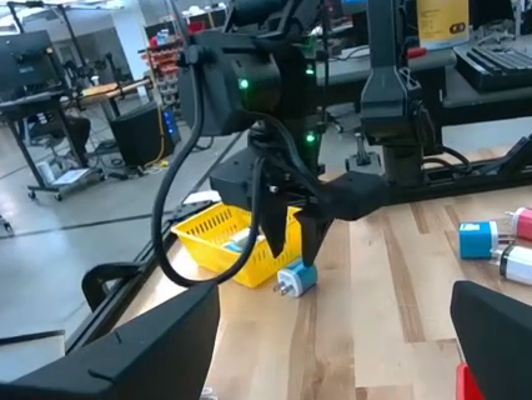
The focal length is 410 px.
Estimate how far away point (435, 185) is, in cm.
56.7
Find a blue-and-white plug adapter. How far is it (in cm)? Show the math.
Position in the image: (299, 275)
Edge pixels: (279, 290), (311, 266)
Size in pixels = sqrt((311 - 279)^2 + (290 - 266)^2) = 40 px
Real size: about 4.3 cm
Depth = focal length * real size / size in pixels = 410 * 4.3 / 40 = 44.1 cm
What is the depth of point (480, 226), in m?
0.420
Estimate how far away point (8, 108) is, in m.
3.565
